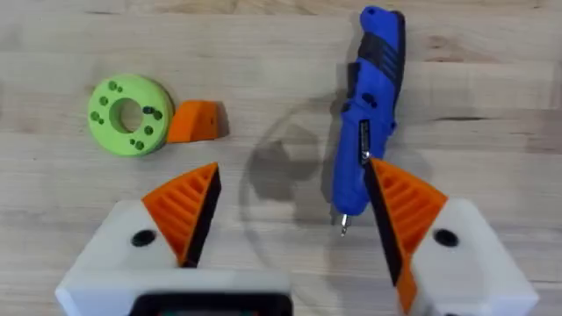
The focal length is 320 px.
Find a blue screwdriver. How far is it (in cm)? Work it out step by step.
Location: (375, 73)
Edges: (342, 118), (395, 126)
Apparent size = √((395 - 342)² + (126 - 118)²) = 54 px
True size ≈ 5.3 cm
Distance = focal length · true size / apparent size = 320 · 5.3 / 54 = 31.4 cm
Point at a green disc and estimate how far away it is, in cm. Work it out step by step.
Location: (124, 87)
Edges: (115, 152), (141, 76)
Apparent size = √((141 - 115)² + (152 - 76)²) = 80 px
True size ≈ 8.7 cm
Distance = focal length · true size / apparent size = 320 · 8.7 / 80 = 34.8 cm
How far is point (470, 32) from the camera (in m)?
0.331
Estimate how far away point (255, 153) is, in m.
0.356
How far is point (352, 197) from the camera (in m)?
0.310
